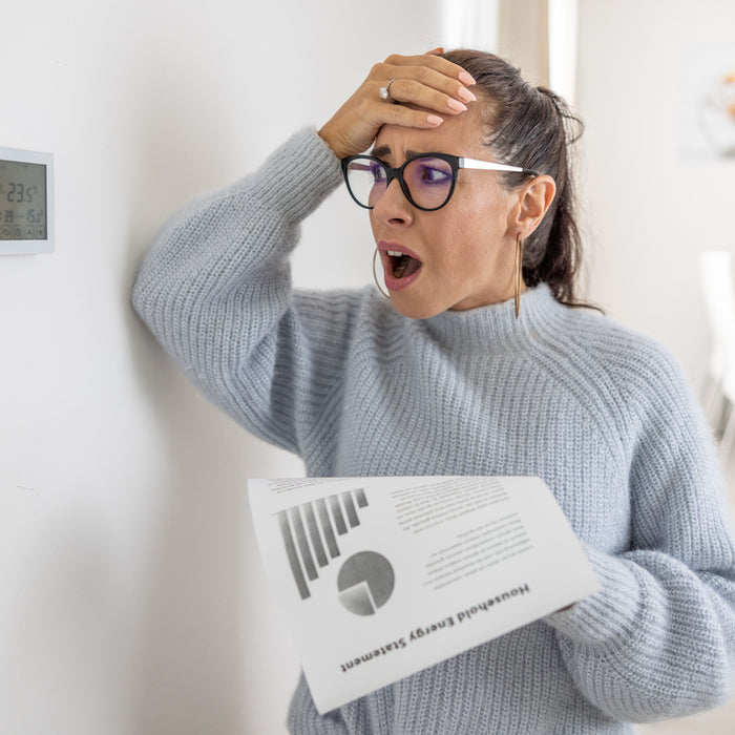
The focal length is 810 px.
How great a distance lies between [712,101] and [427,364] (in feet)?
11.7

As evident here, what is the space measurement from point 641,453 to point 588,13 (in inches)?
137

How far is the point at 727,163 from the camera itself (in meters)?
3.87

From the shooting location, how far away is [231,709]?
1030mm

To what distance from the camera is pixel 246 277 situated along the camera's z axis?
859 mm

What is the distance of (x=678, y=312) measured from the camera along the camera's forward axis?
3.91m

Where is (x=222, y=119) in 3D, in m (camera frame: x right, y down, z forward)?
(-0.17, -0.29, 0.94)

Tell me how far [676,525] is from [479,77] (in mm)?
534

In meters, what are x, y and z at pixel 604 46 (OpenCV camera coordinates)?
(1.12, -1.51, 3.82)

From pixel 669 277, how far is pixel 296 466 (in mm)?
3130

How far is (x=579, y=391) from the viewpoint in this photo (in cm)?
91

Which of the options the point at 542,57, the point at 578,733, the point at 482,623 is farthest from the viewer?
the point at 542,57

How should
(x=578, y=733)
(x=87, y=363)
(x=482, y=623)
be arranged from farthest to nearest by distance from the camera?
1. (x=578, y=733)
2. (x=87, y=363)
3. (x=482, y=623)

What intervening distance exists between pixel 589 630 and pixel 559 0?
230cm

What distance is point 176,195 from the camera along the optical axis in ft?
2.93

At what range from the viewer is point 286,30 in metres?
1.04

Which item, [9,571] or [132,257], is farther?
[132,257]

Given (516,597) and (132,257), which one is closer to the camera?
(516,597)

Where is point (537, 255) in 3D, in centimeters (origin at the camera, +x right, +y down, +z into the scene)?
(22, -14, 104)

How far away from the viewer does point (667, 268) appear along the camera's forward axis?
3912 mm

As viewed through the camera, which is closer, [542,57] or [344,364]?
[344,364]

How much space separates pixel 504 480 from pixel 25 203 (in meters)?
0.44

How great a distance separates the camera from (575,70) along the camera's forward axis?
347 centimetres
